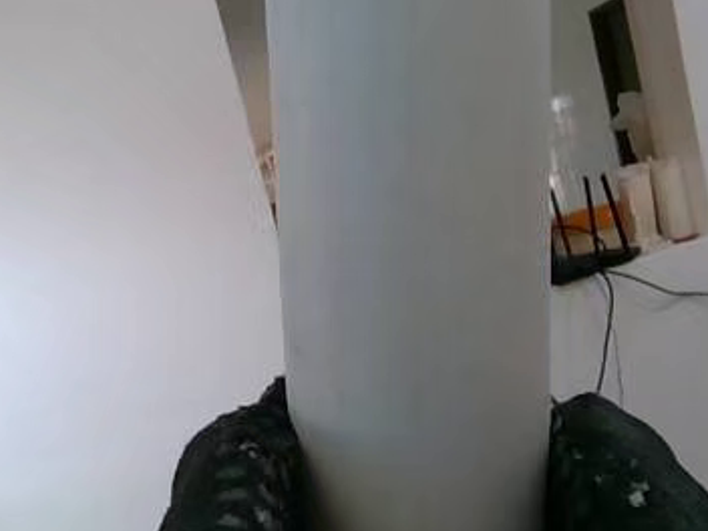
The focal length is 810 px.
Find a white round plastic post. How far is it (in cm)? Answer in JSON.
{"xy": [409, 17], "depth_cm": 7.1}
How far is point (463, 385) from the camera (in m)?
0.08
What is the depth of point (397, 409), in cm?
8.0
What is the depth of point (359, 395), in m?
0.08
